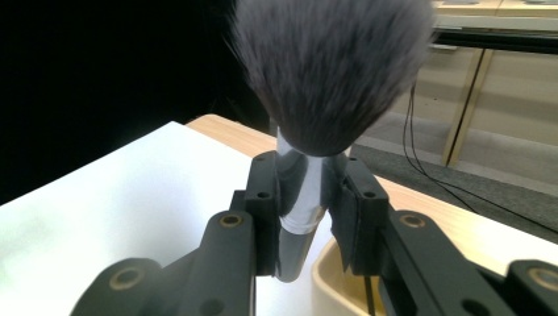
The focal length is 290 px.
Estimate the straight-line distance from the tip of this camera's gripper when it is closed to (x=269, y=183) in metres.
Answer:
0.030

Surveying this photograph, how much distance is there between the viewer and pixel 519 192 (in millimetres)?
1306

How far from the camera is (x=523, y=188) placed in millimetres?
1321

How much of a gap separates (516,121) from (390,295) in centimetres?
146.4

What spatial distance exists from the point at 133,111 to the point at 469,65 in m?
1.320

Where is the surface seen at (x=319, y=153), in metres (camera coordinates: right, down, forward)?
(0.011, -0.001, 0.074)

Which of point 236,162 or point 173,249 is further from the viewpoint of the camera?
point 236,162

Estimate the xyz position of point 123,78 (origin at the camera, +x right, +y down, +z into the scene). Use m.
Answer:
(-0.526, -0.267, 0.964)

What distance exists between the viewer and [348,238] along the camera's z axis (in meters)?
0.082

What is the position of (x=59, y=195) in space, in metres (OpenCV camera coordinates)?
(-0.374, 0.066, 0.486)

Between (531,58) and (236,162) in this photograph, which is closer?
(236,162)

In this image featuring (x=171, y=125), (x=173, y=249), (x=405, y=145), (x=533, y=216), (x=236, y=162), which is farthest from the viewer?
(x=405, y=145)

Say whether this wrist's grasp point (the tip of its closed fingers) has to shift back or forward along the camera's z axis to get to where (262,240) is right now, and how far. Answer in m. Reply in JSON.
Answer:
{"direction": "back", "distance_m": 0.034}

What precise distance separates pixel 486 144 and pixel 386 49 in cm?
160.5

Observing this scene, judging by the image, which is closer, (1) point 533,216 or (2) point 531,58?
(2) point 531,58

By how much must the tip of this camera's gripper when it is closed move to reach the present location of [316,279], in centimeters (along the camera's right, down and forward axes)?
(1.9, 8.2, 9.4)

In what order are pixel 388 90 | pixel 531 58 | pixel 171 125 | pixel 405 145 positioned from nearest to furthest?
pixel 388 90 → pixel 171 125 → pixel 531 58 → pixel 405 145

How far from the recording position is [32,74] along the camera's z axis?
0.768m

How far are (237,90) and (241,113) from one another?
0.141 metres

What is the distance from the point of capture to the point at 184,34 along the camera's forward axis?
3.566 feet

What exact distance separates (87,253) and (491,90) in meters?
1.431

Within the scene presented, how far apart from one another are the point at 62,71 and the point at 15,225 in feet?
1.880

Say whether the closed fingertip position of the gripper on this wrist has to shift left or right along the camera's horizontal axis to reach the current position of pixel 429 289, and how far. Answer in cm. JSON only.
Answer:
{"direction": "right", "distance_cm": 1.8}

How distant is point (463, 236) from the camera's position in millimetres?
374

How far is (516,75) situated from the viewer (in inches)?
42.82

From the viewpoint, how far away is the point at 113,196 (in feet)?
1.541

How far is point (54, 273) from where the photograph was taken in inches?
14.15
